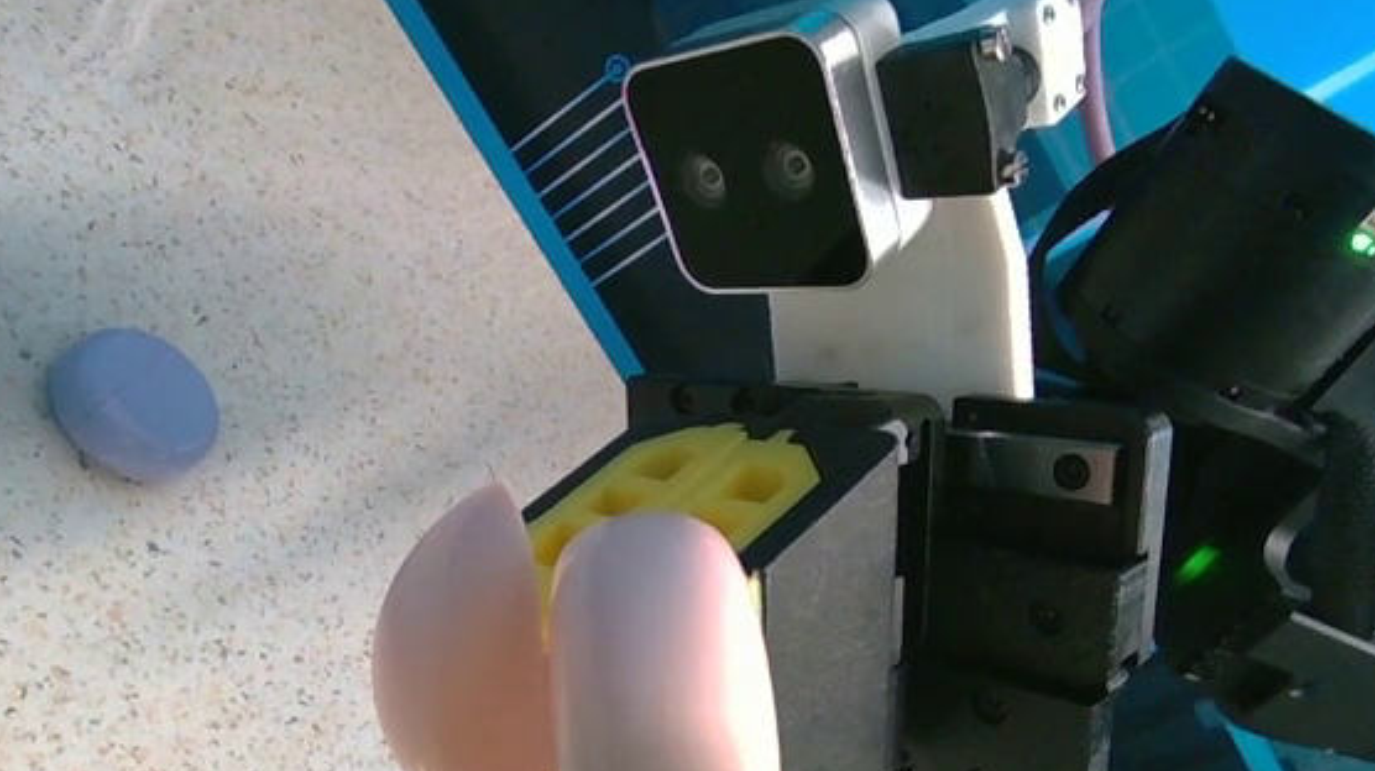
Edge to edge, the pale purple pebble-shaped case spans 0.046 m.
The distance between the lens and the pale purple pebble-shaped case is 0.284 m.
